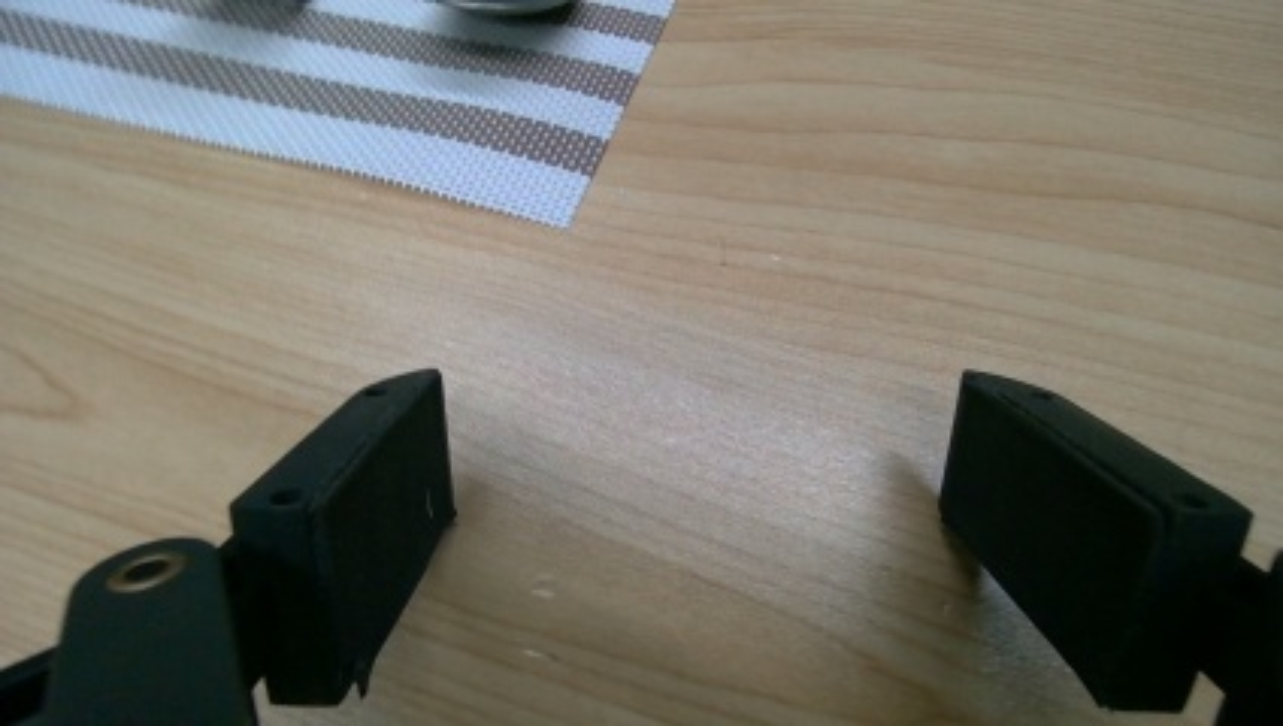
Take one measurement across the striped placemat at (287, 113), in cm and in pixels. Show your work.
True size ≈ 12.2 cm
Edge pixels: (83, 113), (621, 113)
Apparent size = 621 − 83 = 538 px
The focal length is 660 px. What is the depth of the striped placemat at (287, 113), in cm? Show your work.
Distance from the camera = focal length × true size ÷ apparent size = 660 × 12.2 ÷ 538 = 15.0 cm
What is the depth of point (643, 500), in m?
0.104
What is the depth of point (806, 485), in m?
0.105
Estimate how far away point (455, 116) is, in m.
0.146
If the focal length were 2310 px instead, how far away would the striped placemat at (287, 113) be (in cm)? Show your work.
Distance from the camera = focal length × true size ÷ apparent size = 2310 × 12.2 ÷ 538 = 52.4 cm
